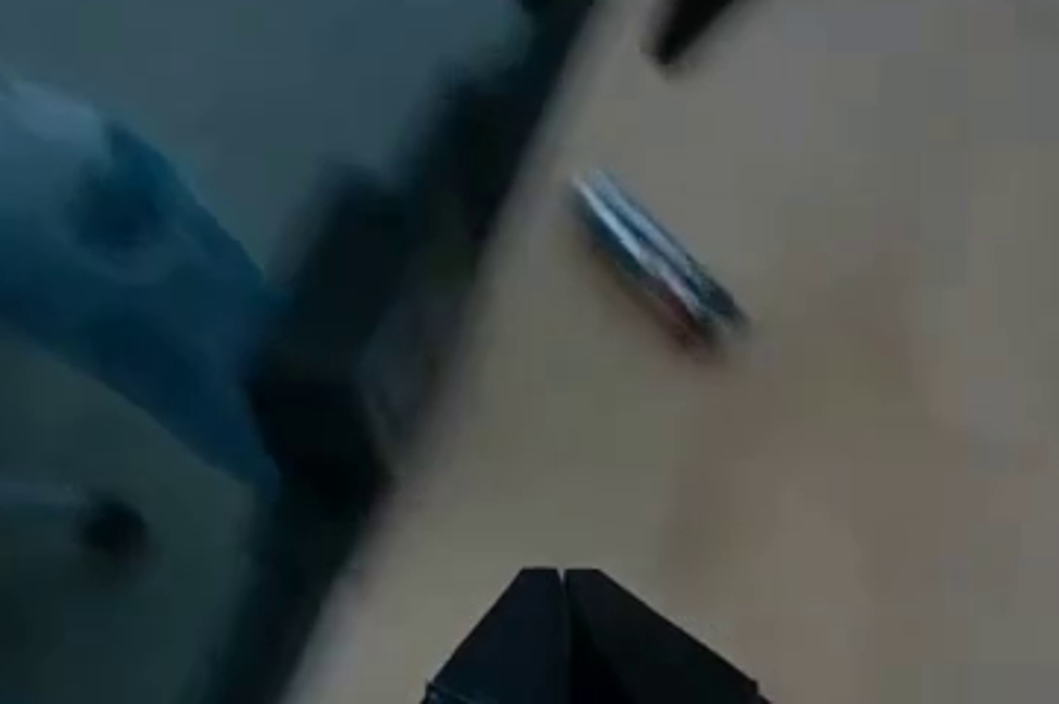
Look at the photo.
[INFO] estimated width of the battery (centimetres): 1.8
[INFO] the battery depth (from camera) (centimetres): 22.4
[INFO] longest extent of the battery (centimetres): 5.2
